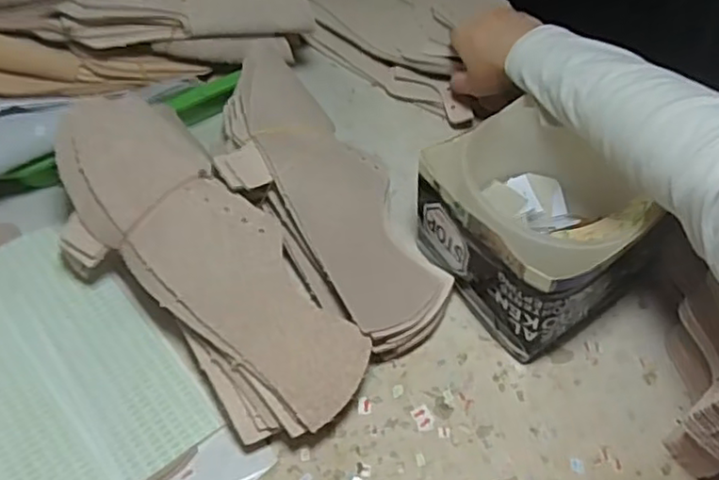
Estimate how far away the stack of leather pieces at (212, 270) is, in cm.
41.3
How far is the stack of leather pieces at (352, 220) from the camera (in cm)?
46.0
